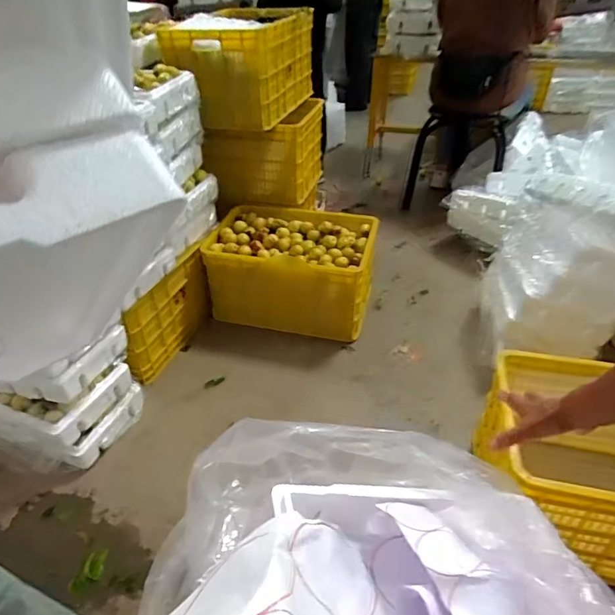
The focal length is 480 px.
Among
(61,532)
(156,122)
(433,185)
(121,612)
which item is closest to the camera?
(121,612)

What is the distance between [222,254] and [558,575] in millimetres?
1229

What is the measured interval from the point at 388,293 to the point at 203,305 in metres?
0.738

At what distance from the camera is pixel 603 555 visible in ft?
3.125

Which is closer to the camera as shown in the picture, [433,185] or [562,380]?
[562,380]

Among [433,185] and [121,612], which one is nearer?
[121,612]

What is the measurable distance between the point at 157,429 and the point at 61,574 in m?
0.410

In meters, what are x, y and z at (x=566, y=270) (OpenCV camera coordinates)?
(0.710, -0.102, 1.343)

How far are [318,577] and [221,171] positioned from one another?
58.72 inches

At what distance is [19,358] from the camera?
0.368 m

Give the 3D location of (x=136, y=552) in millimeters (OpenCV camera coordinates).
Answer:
(-380, 543, 1025)

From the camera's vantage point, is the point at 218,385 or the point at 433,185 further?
the point at 433,185

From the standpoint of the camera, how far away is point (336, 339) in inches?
63.94

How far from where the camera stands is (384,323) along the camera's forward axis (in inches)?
70.36

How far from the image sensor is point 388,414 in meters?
1.336

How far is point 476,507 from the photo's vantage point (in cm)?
66.7

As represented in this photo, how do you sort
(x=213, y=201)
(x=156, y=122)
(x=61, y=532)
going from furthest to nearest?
(x=213, y=201) > (x=156, y=122) > (x=61, y=532)

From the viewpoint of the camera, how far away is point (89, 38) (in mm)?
226

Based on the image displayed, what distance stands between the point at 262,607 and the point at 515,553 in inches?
11.94

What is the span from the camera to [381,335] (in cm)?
175.2

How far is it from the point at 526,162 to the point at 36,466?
7.814 ft

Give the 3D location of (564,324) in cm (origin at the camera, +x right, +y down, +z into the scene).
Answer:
(74.2, 5.0, 141.2)

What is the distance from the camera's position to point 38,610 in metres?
0.738
